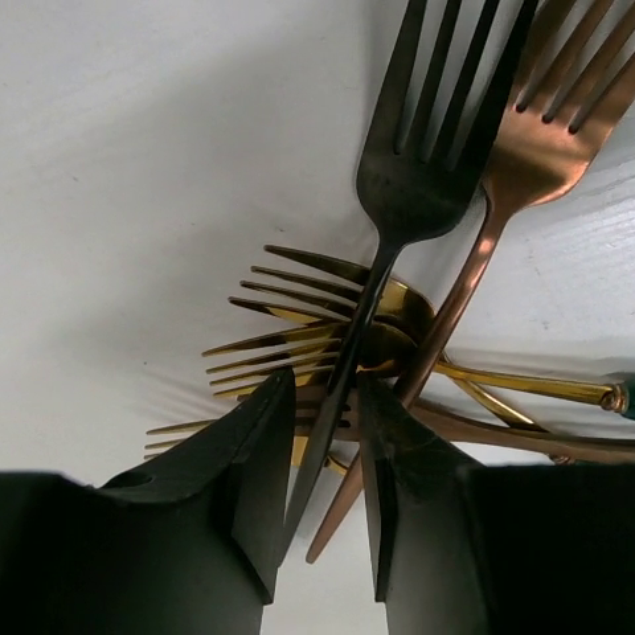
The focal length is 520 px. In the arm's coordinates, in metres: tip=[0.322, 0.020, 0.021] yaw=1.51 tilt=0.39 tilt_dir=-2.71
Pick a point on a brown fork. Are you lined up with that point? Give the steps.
Brown fork: at (557, 126)
Where the gripper would land: (323, 378)
Offset right in the image ≈ 0.051 m
Offset up in the image ≈ 0.071 m
Image right, in the arm's axes = (cos(yaw), sin(yaw)) = (cos(1.51), sin(1.51)) = (0.061, 0.998)
Image up, in the arm's axes = (-sin(yaw), cos(yaw)) = (-0.998, 0.061)
Move = offset right * image right + offset up * image up = 0.051 * (0.061, 0.998) + 0.071 * (-0.998, 0.061) = (-0.068, 0.055) m
Goal = tip + move = (0.322, 0.020) + (-0.068, 0.055) = (0.254, 0.075) m
Length of the move = sqrt((-0.068)^2 + 0.055^2) = 0.087 m
Lined up (within 0.02 m)? 0.087 >= 0.02, so no
